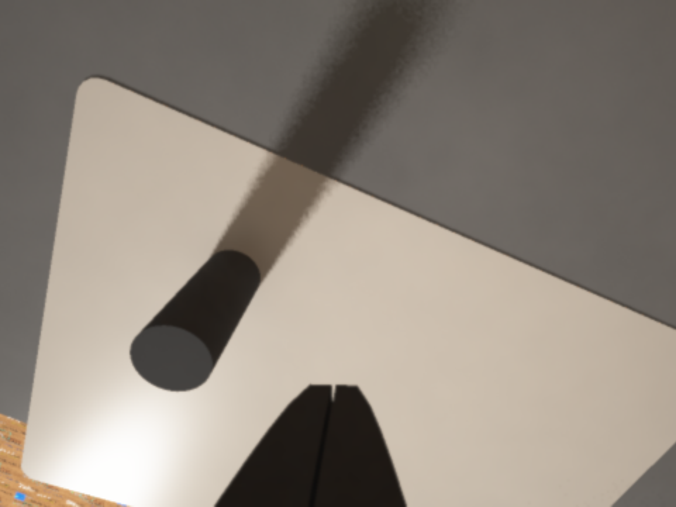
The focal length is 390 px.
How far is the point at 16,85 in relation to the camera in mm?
180

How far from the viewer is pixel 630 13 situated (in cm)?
14.9

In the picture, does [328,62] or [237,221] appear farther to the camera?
[237,221]

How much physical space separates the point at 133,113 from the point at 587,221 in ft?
0.714

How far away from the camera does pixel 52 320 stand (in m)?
0.226

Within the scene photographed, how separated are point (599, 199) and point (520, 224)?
0.038 metres

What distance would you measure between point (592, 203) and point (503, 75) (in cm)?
7.6

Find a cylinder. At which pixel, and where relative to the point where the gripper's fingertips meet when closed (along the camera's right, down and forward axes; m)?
(196, 324), offset (-0.049, -0.010, 0.045)

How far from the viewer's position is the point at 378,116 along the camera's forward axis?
0.173 meters

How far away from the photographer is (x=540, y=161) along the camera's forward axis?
17.4cm

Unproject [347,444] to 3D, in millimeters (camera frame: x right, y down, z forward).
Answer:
(2, 38, 77)

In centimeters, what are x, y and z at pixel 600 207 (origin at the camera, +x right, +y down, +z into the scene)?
(12.8, -2.2, 18.0)

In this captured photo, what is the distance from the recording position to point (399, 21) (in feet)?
0.519

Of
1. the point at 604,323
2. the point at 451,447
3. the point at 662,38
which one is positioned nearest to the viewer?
the point at 662,38

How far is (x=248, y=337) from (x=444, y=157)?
141 mm

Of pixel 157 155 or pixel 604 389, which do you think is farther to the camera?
pixel 604 389

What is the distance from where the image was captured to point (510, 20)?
154 mm

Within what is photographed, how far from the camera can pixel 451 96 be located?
16.7cm
